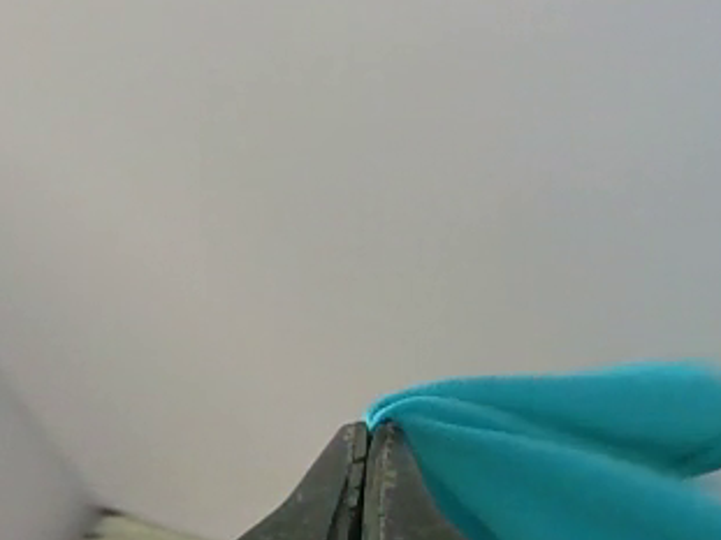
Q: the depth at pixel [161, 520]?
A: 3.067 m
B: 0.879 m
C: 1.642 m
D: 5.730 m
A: B
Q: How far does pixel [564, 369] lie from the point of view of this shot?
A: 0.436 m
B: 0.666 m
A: A
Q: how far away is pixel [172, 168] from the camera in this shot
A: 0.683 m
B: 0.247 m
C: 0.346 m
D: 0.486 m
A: D
